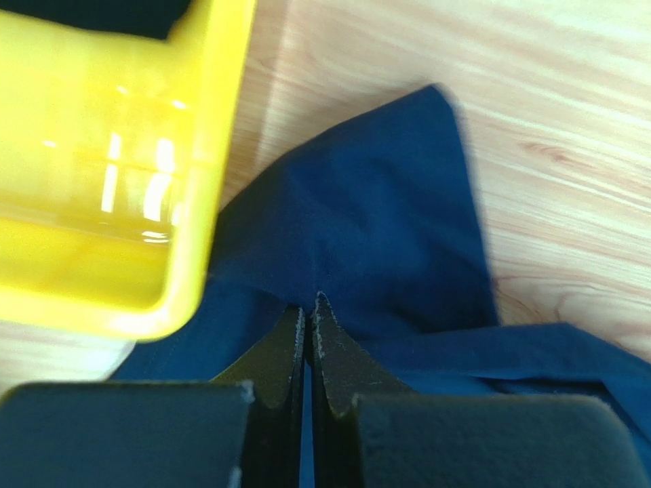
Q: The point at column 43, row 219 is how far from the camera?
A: 7.3 in
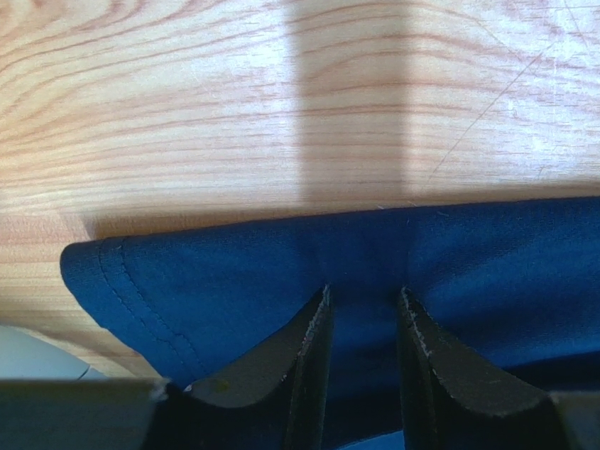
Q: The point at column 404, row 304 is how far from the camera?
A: 4.9 in
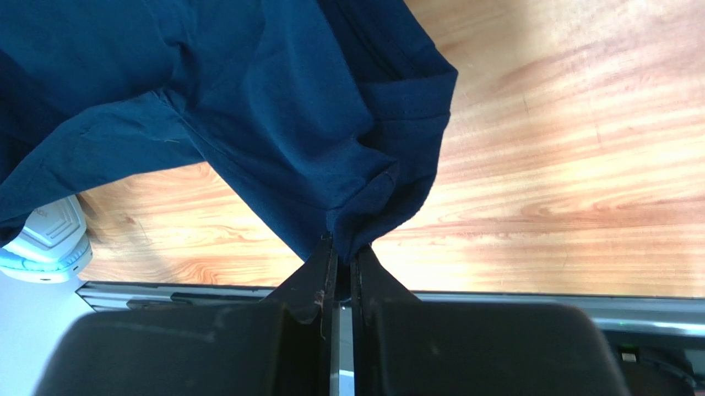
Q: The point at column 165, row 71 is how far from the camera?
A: 10.1 in
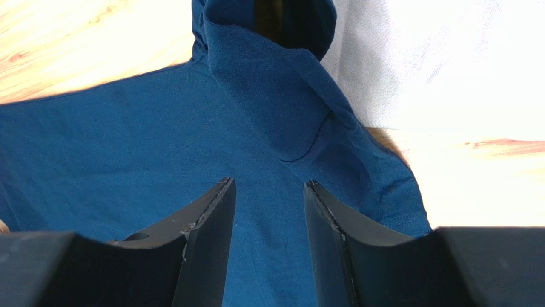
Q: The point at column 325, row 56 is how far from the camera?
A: 6.4 in
